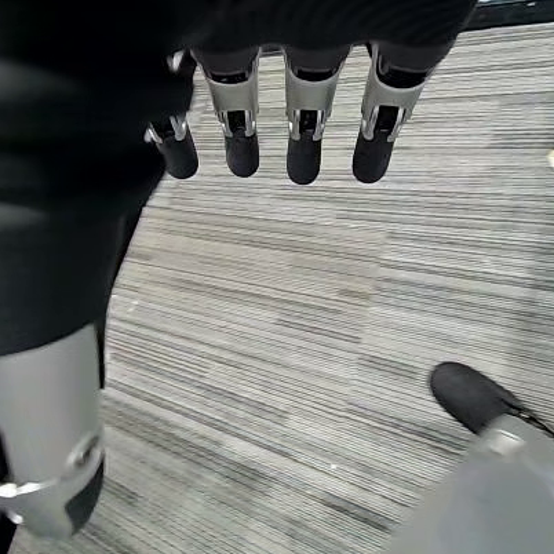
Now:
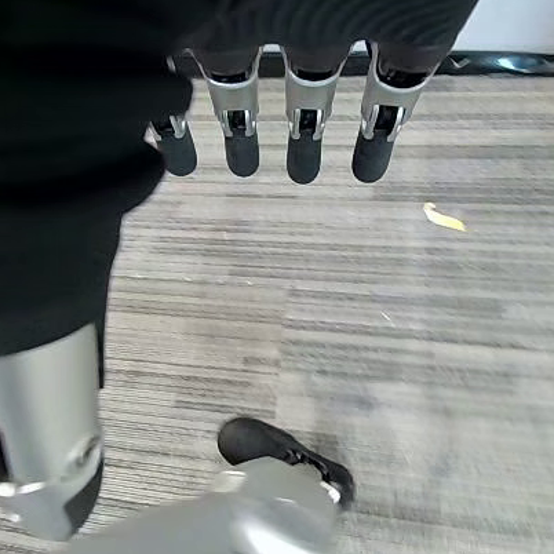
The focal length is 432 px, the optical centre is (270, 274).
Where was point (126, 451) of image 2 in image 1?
[234, 353]
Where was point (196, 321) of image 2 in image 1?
[302, 255]
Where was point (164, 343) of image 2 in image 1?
[273, 272]
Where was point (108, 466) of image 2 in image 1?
[217, 364]
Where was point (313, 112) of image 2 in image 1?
on the gripper
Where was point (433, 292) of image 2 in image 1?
[546, 240]
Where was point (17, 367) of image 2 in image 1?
on the gripper
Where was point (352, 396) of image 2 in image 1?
[438, 333]
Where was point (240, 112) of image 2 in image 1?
on the gripper
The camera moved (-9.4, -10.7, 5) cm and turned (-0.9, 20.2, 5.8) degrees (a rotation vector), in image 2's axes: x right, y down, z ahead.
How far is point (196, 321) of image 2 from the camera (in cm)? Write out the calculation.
Same point in image 1: (302, 255)
Lens distortion: small
Corrected for the turn = (302, 255) rotated by (0.9, -20.2, -5.8) degrees = (144, 252)
Disparity in y = 252 - 321 = -69 px
Pixels from centre = 252 - 274 = -22 px
Depth = (focal length · move down - pixels from centre · move ahead) / disparity = (432 · (-10.7) - (-22) · 5) / (-69) = (-4622.4 - (-110)) / (-69) = -4512.4 / (-69) = 65.4 cm
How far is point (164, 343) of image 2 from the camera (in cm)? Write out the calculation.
Same point in image 1: (273, 272)
Lens distortion: small
Corrected for the turn = (273, 272) rotated by (0.9, -20.2, -5.8) degrees = (114, 273)
Disparity in y = 273 - 343 = -70 px
Pixels from centre = 273 - 274 = -1 px
Depth = (focal length · move down - pixels from centre · move ahead) / disparity = (432 · (-10.7) - (-1) · 5) / (-70) = (-4622.4 - (-5)) / (-70) = -4617.4 / (-70) = 66.0 cm
